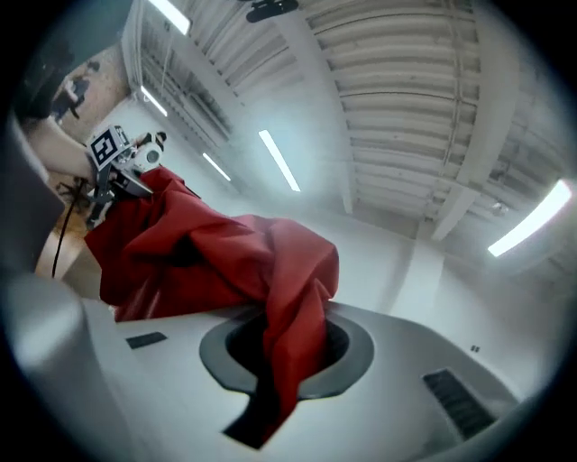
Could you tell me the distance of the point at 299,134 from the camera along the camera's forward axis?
2.001 meters

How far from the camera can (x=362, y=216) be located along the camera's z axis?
8.226 ft

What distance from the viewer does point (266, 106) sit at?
1.770m

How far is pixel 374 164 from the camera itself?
169.8cm

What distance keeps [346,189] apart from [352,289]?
1.661 m

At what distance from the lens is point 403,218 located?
6.851ft

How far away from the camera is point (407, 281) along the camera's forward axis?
1.517m

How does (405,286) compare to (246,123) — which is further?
(246,123)

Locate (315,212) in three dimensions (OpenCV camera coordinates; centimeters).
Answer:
(60.7, -33.9, 313.1)

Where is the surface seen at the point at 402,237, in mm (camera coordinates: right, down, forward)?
(2012, 191, 2002)

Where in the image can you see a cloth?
(293, 315)

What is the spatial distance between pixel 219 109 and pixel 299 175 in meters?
2.376

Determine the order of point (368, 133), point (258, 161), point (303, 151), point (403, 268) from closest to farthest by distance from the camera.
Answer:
1. point (368, 133)
2. point (403, 268)
3. point (303, 151)
4. point (258, 161)

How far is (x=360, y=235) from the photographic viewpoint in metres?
2.400

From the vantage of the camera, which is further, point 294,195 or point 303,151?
point 294,195

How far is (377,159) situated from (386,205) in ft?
3.236

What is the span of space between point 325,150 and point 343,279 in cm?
219.2

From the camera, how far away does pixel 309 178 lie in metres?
2.913
